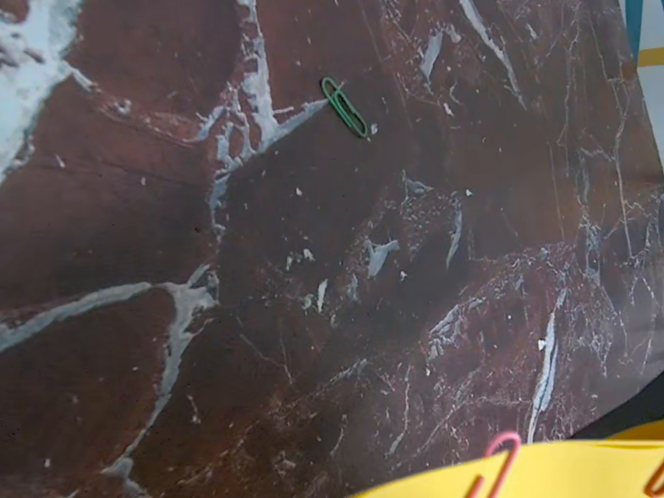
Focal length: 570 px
The distance from the camera to the point at (404, 64) comes out to 27.7 centimetres.
The point at (205, 203) has a depth from the camera of 18.1 centimetres.
The camera depth at the point at (422, 190) is 26.9 centimetres.
When the point at (392, 346) and the point at (480, 349) are compared by camera distance, the farther is the point at (480, 349).
The camera sees the point at (463, 197) at a depth of 29.5 centimetres.
